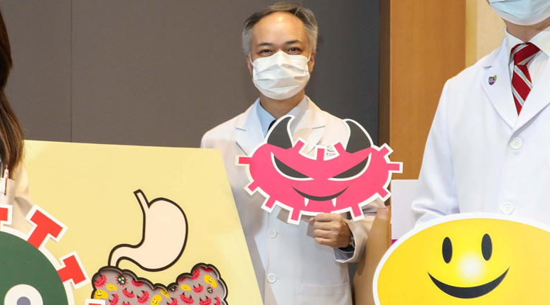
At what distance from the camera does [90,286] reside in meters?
1.79

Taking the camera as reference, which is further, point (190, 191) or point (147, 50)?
point (147, 50)

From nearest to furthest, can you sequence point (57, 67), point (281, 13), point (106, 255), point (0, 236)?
point (0, 236), point (106, 255), point (281, 13), point (57, 67)

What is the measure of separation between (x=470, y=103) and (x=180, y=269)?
892 mm

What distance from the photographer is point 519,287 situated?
1.53m

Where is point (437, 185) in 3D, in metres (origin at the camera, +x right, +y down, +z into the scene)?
(0.44, 0.09, 1.91)

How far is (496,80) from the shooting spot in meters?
1.81

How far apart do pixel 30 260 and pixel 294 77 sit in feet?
4.18

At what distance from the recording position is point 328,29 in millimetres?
3800

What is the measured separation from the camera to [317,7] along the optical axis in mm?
3761

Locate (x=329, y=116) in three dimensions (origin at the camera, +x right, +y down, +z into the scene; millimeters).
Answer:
(200, -133, 2599)

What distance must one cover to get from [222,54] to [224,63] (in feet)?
0.16

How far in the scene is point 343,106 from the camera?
3839mm

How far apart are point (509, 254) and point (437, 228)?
0.16 meters

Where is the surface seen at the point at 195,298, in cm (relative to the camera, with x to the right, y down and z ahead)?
(-22, 40, 190)

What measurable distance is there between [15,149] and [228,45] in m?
2.01

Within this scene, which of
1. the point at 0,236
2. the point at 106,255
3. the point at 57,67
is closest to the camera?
the point at 0,236

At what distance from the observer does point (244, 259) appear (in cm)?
202

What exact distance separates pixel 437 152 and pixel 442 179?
77mm

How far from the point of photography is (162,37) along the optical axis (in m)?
3.50

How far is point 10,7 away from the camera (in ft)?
10.5

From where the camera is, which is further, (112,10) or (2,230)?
(112,10)
